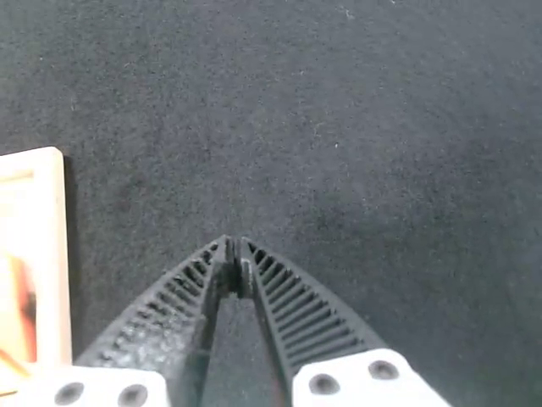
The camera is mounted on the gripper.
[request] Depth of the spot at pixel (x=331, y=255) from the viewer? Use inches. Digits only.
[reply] 6.9
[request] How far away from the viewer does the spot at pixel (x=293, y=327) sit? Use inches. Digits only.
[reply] 3.5
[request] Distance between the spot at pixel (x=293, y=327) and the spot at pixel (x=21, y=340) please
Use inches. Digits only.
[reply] 5.6
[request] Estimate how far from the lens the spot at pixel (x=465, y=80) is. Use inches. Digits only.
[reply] 7.9
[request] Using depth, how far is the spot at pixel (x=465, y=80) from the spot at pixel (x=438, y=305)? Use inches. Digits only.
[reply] 4.6
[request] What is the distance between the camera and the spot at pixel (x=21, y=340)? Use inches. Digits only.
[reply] 6.6
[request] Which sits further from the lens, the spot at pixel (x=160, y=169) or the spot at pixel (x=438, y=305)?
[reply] spot at pixel (x=160, y=169)
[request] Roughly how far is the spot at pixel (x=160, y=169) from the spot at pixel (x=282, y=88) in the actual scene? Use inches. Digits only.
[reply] 3.0
